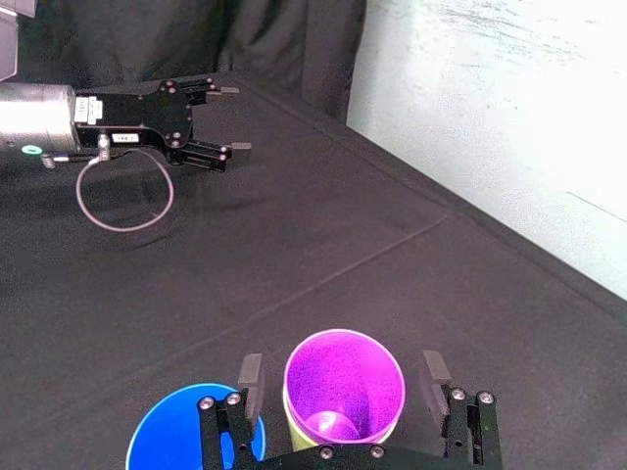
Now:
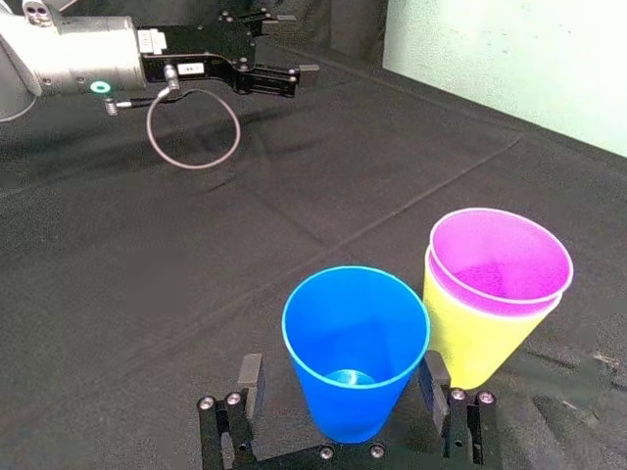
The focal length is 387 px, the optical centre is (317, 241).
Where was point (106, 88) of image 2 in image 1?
[37, 151]
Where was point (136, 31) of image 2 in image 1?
[74, 99]
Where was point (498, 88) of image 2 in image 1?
[453, 147]
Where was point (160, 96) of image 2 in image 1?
[90, 164]
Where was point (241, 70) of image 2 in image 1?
[172, 146]
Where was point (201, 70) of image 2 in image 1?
[135, 140]
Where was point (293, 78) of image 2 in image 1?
[223, 157]
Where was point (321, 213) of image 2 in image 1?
[241, 283]
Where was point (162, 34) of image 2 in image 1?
[100, 103]
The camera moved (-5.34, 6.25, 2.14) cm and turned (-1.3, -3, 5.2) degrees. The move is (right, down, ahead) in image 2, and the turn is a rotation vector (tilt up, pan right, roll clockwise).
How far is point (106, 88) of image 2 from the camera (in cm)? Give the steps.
Same point in image 1: (37, 151)
Lens distortion: small
Corrected for the turn = (37, 151) rotated by (1.3, 3, -5.2) degrees = (58, 169)
Parallax in y = 169 - 88 = 81 px
Pixels from centre = 169 - 241 = -72 px
Depth = (focal length * move down - pixels from centre * move ahead) / parallax = (387 * 6.25 - (-72) * 2.14) / 81 = (2418.75 - (-154.08)) / 81 = 2572.83 / 81 = 31.8 cm
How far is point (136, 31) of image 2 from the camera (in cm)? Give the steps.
Same point in image 1: (74, 99)
Lens distortion: small
Corrected for the turn = (74, 99) rotated by (1.3, 3, -5.2) degrees = (88, 115)
Parallax in y = 115 - 31 = 84 px
Pixels from centre = 115 - 241 = -126 px
Depth = (focal length * move down - pixels from centre * move ahead) / parallax = (387 * 6.25 - (-126) * 2.14) / 84 = (2418.75 - (-269.64)) / 84 = 2688.39 / 84 = 32.0 cm
